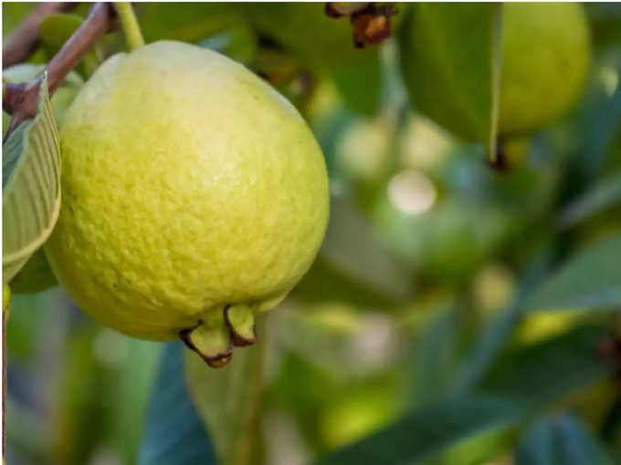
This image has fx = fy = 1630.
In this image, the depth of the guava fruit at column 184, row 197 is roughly 41 centimeters.
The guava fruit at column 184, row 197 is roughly 7 centimeters across.
